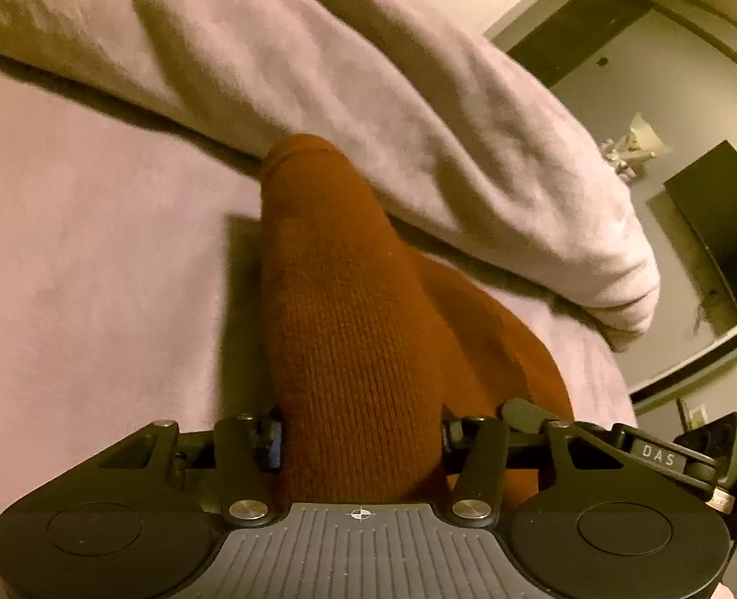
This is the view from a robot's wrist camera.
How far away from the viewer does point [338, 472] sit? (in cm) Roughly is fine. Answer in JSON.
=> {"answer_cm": 9}
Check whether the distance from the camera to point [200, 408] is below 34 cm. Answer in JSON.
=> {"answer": true}
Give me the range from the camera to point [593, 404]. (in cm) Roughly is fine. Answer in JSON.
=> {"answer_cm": 44}
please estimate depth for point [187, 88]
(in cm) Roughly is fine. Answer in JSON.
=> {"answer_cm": 20}
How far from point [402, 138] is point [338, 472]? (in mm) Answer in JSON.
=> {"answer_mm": 241}
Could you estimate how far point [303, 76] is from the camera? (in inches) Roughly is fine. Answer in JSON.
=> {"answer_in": 9}
